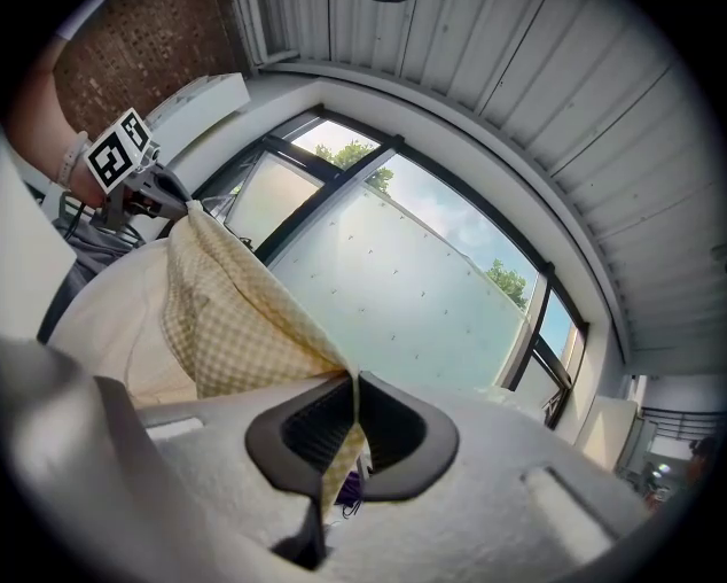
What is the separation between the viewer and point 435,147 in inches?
40.84

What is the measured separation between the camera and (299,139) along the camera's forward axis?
1169 millimetres

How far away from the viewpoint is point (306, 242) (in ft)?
3.286

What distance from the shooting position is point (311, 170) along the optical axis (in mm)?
1028

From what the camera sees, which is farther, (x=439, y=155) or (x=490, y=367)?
(x=439, y=155)

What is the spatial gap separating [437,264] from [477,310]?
0.394 m

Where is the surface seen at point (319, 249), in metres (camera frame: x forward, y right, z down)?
(0.999, -0.263, -0.250)

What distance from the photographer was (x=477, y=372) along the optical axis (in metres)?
0.928

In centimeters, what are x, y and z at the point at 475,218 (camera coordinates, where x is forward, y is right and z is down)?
(112.8, 84.5, -54.4)

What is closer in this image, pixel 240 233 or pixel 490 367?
pixel 490 367

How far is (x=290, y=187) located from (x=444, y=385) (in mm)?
1683

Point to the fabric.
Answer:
(239,319)

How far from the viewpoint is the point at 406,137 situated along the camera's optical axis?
1100mm

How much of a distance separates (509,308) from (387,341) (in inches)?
36.05

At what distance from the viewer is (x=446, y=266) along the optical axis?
40.76 inches

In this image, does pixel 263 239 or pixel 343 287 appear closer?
pixel 343 287

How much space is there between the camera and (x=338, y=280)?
3.198 feet

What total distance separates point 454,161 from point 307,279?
1356 millimetres
